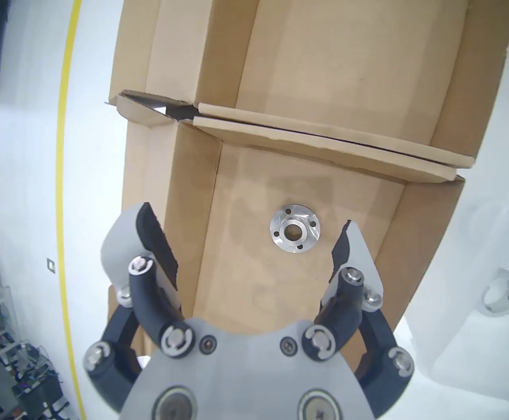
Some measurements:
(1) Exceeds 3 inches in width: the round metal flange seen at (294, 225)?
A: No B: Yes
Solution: A
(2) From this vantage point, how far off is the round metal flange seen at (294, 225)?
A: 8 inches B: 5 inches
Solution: A
